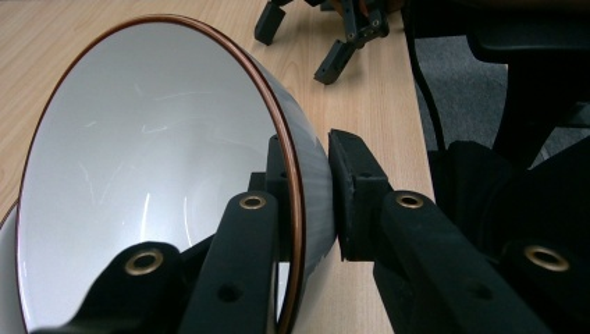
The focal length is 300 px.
Query: Please report the distance between the lens and point 63,301. Report lengths in cm. Digits only.
Result: 14.3
Query: i need the depth for the bowl at 139,152
Report lengths in cm. Digits only.
Result: 16.7
Query: is point 45,215 behind point 3,203 depth-wise
Result: No.
Query: Camera distance of point 63,267? Report lengths in cm. Digits only.
Result: 15.0
Query: Point 39,291 and point 45,48: how much farther off is the second one? Report lengths in cm. Digits only.
Result: 22.6
Query: Guess how far point 231,245 is from the lens. Report lengths in cm. Digits only.
Result: 6.1
